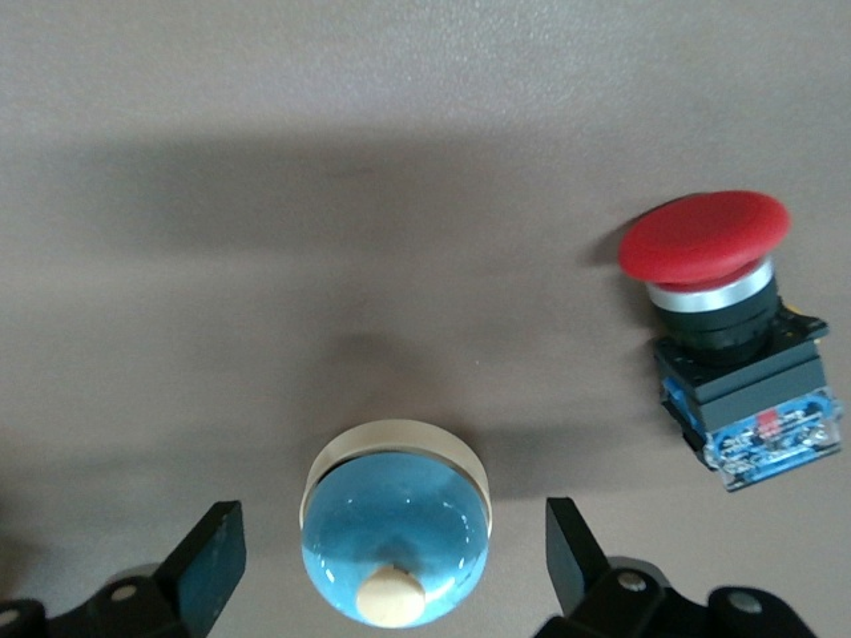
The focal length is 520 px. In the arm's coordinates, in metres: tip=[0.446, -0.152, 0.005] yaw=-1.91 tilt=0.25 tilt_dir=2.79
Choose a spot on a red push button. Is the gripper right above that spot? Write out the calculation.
Red push button: pixel (725, 334)
Going straight down, the gripper lands at: (394, 508)
Offset right in the image ≈ 0.084 m
Offset up in the image ≈ 0.067 m
Image right, in the arm's axes = (cos(yaw), sin(yaw)) = (cos(-1.91), sin(-1.91)) = (-0.333, -0.943)
Image up, in the arm's axes = (-sin(yaw), cos(yaw)) = (0.943, -0.333)
Move = offset right · image right + offset up · image up = 0.084 · (-0.333, -0.943) + 0.067 · (0.943, -0.333) = (0.035, -0.102) m
Goal = tip + move = (0.446, -0.152) + (0.035, -0.102) = (0.481, -0.254) m
Length of the move = √(0.035² + (-0.102)²) = 0.108 m
Lined up (within 0.02 m)? 0.108 ≥ 0.02, so no
